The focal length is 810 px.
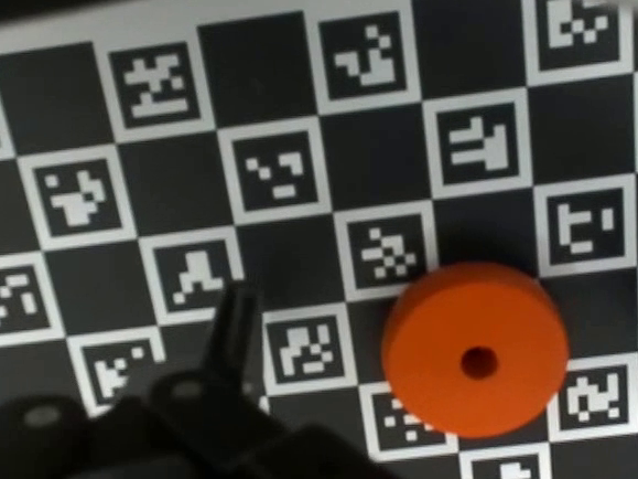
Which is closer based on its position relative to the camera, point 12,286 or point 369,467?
point 369,467

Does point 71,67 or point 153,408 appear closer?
point 153,408

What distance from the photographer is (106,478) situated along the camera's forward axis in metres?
0.111

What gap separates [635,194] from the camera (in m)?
0.158

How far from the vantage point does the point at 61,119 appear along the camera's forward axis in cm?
15.6

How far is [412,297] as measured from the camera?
16.2 centimetres

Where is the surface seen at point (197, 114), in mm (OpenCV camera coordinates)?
(-23, -24, 155)

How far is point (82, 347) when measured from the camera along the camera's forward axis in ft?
0.573

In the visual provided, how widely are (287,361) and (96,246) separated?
0.153ft

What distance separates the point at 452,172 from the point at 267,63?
42mm

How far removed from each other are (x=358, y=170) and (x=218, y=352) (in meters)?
0.049

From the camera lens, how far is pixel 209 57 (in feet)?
0.495

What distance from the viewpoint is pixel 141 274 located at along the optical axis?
168mm

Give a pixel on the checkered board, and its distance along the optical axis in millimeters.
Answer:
[381,153], 157 millimeters

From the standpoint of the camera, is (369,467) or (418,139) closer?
(369,467)

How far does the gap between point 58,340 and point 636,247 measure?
0.121m

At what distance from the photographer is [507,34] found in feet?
0.484

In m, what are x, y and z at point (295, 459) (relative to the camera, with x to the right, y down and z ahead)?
(-0.003, 0.025, 0.094)
